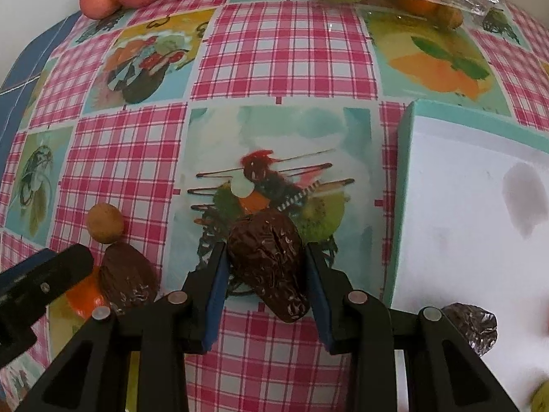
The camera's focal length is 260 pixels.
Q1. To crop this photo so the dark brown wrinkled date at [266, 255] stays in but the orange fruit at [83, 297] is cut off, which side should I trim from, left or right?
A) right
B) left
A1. B

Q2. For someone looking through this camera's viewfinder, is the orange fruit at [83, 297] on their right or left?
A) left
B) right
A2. A

